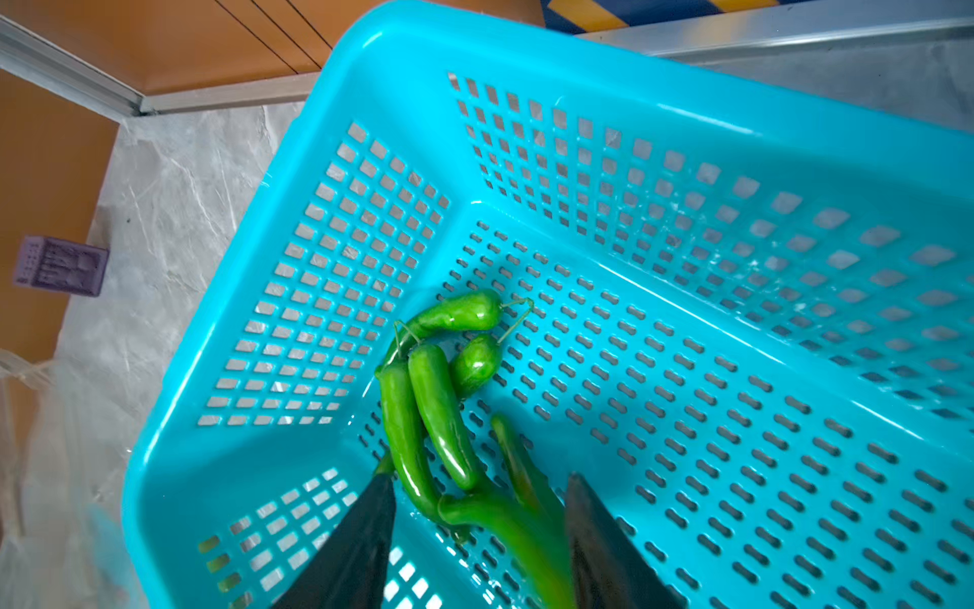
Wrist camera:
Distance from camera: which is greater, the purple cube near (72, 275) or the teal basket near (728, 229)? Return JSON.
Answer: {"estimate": "purple cube"}
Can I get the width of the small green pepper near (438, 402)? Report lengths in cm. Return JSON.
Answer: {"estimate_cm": 1.9}
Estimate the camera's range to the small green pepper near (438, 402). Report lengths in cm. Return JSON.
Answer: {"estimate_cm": 18.2}
